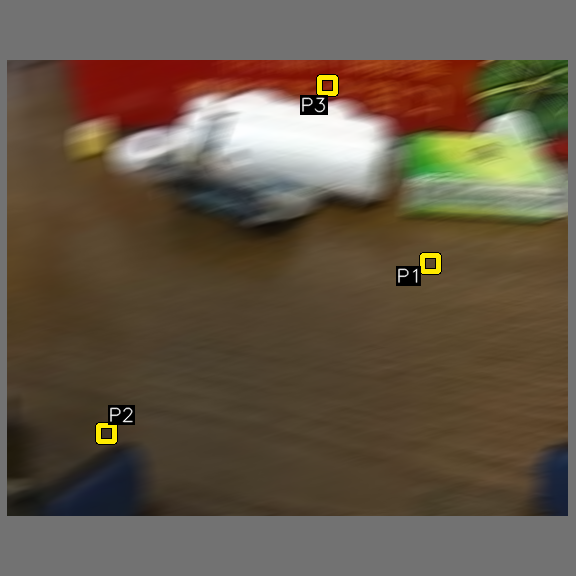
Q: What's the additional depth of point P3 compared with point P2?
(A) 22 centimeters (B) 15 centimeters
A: (B)
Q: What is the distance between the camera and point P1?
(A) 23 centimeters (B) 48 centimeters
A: (A)
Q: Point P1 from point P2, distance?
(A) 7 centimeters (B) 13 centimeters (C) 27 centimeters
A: (B)
